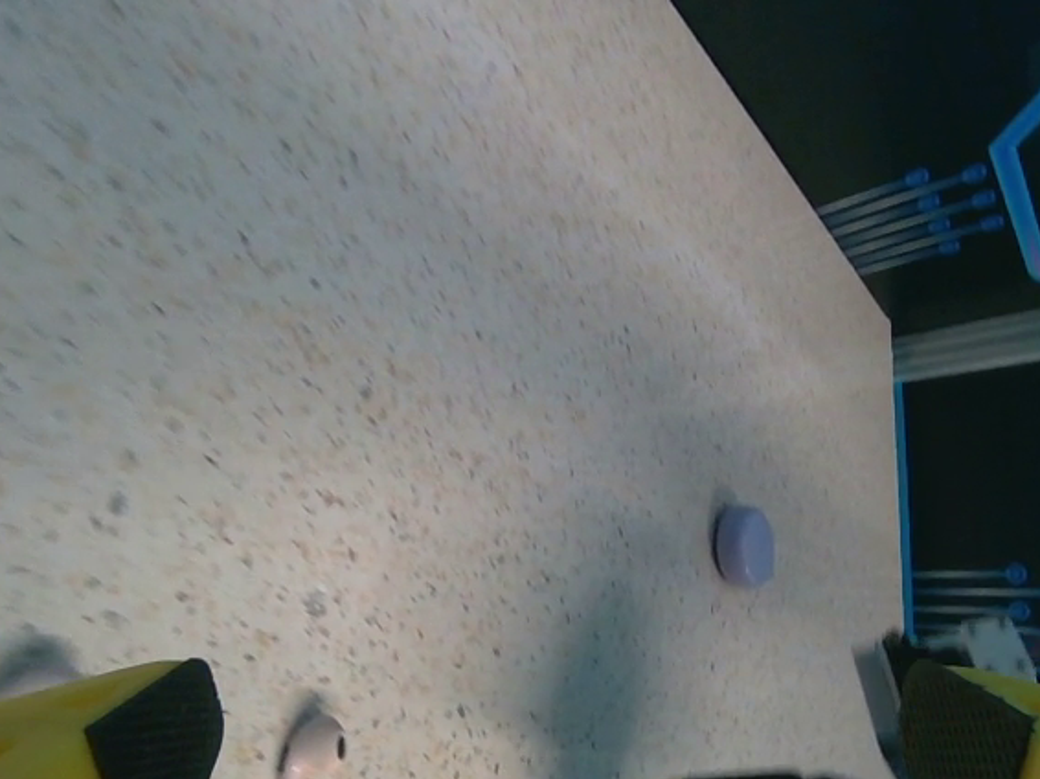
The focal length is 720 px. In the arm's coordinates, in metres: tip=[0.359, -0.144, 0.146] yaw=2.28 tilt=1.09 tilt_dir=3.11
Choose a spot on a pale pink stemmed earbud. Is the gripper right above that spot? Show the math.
Pale pink stemmed earbud: at (305, 763)
Where the gripper would land: (127, 659)
Gap right in the image ≈ 0.048 m
Gap up in the image ≈ -0.030 m
Image right, in the arm's axes = (cos(yaw), sin(yaw)) = (cos(2.28), sin(2.28)) = (-0.651, 0.759)
Image up, in the arm's axes = (-sin(yaw), cos(yaw)) = (-0.759, -0.651)
Move = gap right × image right + gap up × image up = 0.048 × (-0.651, 0.759) + (-0.030) × (-0.759, -0.651) = (-0.008, 0.056) m
Goal = tip + move = (0.359, -0.144) + (-0.008, 0.056) = (0.351, -0.088) m
Distance to move = √((-0.008)² + 0.056²) = 0.057 m
Lined up (within 0.02 m)? 0.057 ≥ 0.02, so no
